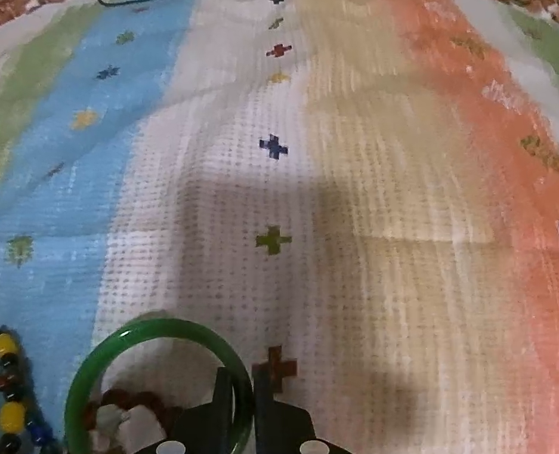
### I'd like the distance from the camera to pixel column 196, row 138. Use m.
0.201 metres

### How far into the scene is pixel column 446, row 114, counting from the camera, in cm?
22.4 centimetres

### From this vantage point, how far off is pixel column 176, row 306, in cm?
15.0 centimetres

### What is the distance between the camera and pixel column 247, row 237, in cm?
16.7 centimetres

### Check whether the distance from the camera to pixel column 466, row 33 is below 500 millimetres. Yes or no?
Yes

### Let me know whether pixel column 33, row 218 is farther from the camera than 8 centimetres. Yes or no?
Yes

